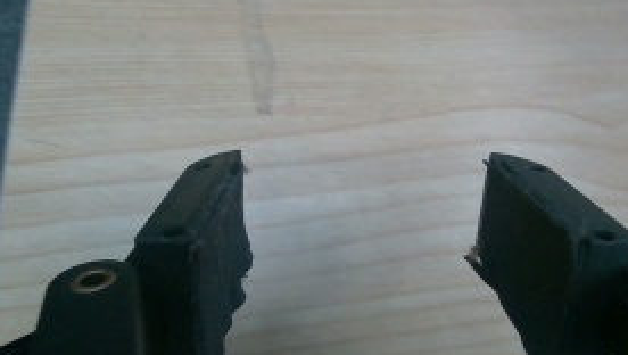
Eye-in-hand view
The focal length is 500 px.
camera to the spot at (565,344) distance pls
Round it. Maybe 3 inches.
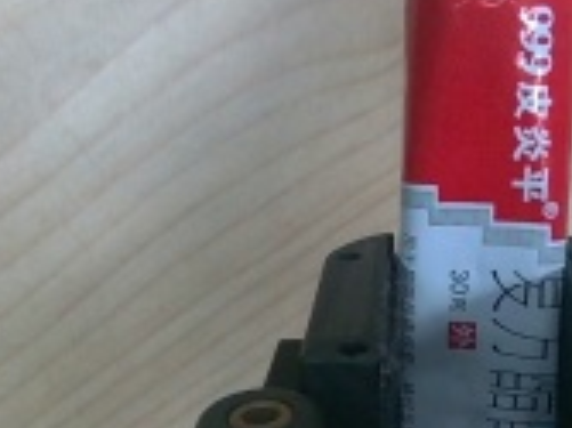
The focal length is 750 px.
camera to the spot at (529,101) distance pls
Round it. Maybe 3 inches.
